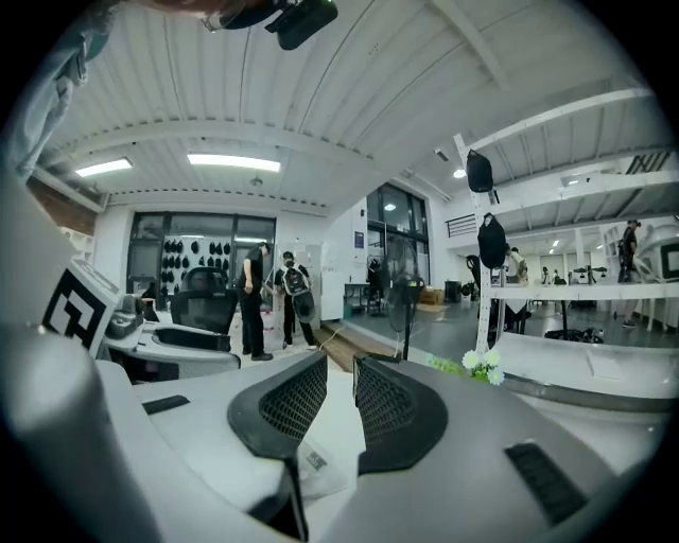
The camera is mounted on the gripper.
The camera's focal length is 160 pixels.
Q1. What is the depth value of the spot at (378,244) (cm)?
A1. It's 484.4cm away.

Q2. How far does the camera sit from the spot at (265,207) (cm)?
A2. I'd estimate 305.8cm.

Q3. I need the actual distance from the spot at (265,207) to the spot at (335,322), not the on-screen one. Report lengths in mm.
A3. About 2876mm, straight-line.

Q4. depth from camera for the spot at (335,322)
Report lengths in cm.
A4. It's about 333.0cm away.

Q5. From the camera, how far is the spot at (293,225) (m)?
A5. 3.401m or so.

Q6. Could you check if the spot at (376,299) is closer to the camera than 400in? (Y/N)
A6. Y

